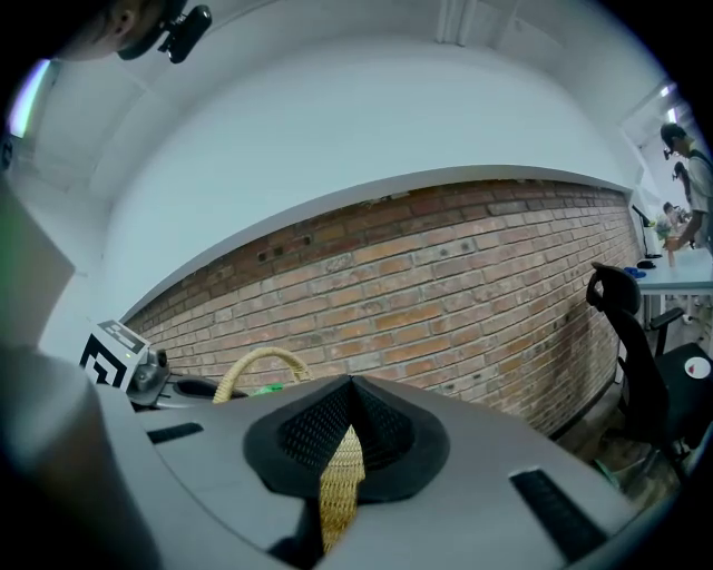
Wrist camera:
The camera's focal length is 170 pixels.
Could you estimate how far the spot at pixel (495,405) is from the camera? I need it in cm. The spot at pixel (495,405) sits about 47.2 centimetres away.
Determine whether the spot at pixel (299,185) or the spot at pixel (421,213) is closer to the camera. Pretty sure it's the spot at pixel (299,185).
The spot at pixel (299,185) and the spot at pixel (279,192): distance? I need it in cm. Around 6.8 centimetres.
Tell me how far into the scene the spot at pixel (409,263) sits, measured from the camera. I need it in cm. 54.0 centimetres from the camera.
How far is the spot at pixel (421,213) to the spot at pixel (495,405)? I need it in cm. Around 79.4 centimetres, point to point.
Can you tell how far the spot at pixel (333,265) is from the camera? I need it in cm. Depth: 57.0 centimetres.
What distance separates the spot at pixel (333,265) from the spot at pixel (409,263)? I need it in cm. ~25.5 centimetres
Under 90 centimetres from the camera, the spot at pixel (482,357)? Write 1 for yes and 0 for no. 1
